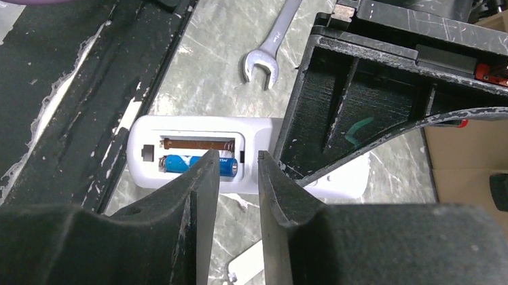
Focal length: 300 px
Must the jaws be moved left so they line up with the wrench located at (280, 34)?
no

